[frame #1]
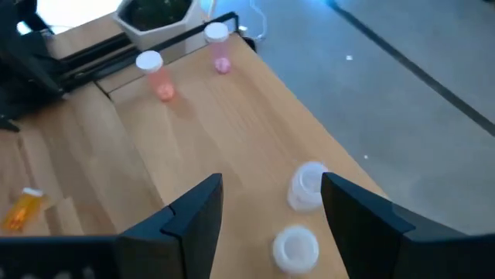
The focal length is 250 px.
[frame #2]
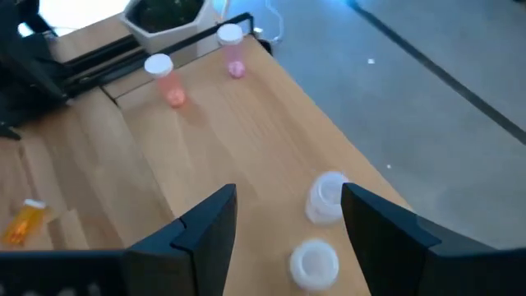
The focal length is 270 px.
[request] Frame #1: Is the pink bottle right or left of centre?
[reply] left
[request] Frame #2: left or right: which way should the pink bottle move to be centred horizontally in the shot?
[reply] right
